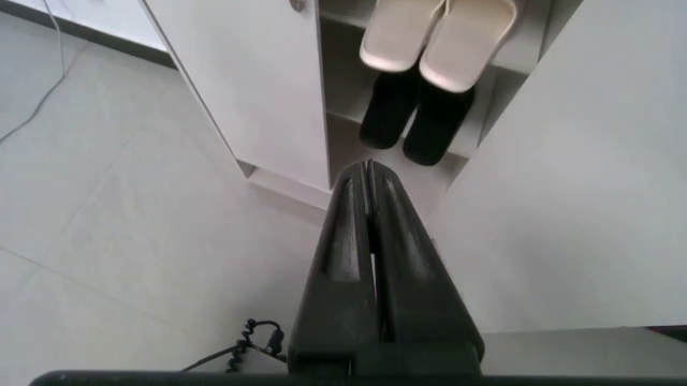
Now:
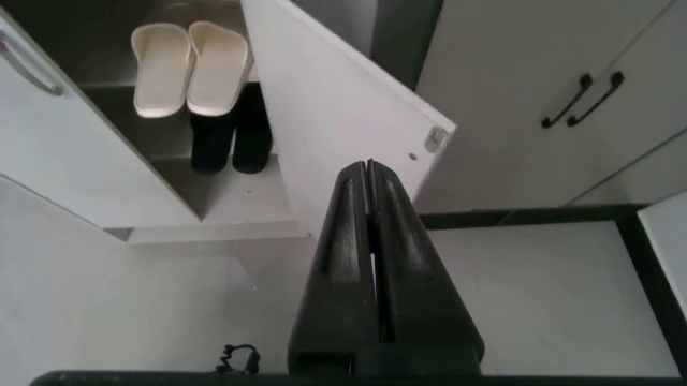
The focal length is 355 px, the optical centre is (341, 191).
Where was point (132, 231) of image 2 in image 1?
[256, 169]
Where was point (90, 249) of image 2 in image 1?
[212, 173]
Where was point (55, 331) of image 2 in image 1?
[159, 236]
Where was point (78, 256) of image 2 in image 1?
[200, 176]
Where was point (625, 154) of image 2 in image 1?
out of view
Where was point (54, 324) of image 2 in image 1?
[160, 229]
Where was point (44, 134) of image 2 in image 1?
[253, 50]
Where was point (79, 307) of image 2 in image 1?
[186, 223]
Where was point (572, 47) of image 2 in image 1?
out of view
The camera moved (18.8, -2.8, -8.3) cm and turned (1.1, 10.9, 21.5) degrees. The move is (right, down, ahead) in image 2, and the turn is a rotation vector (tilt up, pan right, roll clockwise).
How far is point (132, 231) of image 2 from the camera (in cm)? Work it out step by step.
Match in image 1: (256, 169)
Lens distortion: small
With the camera's turn undone = (256, 169) rotated by (-1.1, -10.9, -21.5) degrees = (181, 222)
Disparity in x = 181 − 132 = 49 px
Pixels from centre = 181 − 341 = -160 px
Depth = (focal length × move right − pixels from centre × move ahead) / disparity = (355 × 18.8 − (-160) × (-8.3)) / 49 = (6674 − 1328) / 49 = 5346 / 49 = 109.1 cm
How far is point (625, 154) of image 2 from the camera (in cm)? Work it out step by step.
Match in image 1: out of view, so can't triangulate
Depth by eye ≈ 75.2 cm
